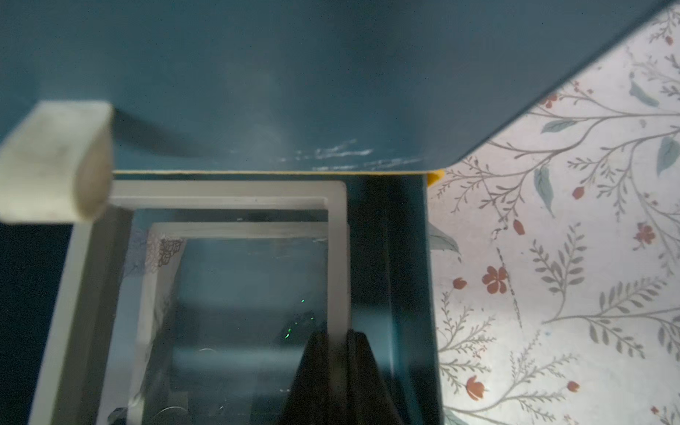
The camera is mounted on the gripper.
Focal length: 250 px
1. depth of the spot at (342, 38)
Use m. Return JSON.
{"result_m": 0.04}
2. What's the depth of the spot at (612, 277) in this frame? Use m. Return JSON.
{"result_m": 0.16}
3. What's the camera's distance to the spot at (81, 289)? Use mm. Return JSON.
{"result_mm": 100}
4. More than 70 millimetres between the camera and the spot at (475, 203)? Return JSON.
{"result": true}
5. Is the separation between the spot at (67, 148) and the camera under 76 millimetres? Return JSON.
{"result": true}
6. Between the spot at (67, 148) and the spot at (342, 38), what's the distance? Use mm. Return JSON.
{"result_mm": 52}
